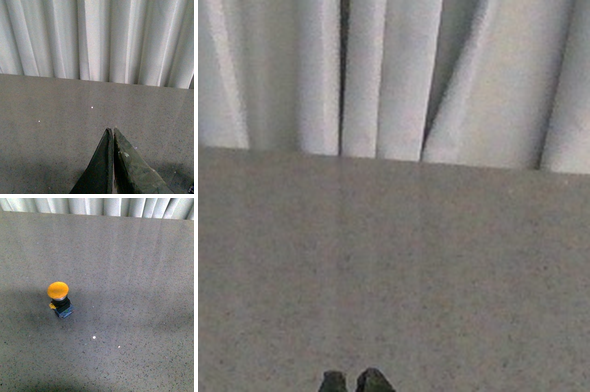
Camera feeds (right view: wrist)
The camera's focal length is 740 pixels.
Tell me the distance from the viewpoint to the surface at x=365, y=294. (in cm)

about 50.3 centimeters

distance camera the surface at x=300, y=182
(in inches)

about 25.1 inches

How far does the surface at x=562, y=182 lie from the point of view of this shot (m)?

about 0.653 meters

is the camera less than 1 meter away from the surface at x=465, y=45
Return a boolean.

true

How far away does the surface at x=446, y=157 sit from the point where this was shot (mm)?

about 671 millimeters

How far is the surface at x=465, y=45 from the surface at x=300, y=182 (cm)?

about 17.7 centimeters

